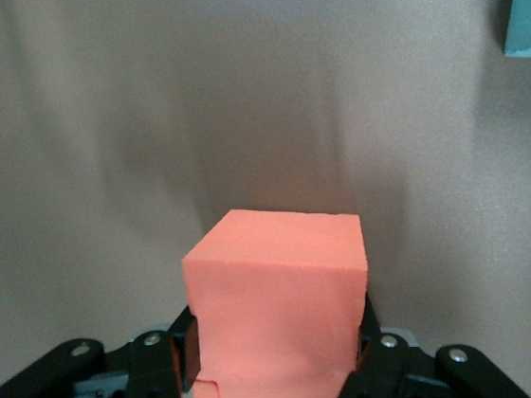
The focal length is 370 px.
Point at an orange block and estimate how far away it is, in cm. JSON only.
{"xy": [277, 279], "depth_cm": 11.7}
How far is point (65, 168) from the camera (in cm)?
19.4
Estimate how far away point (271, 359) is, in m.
0.124
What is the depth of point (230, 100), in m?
0.172
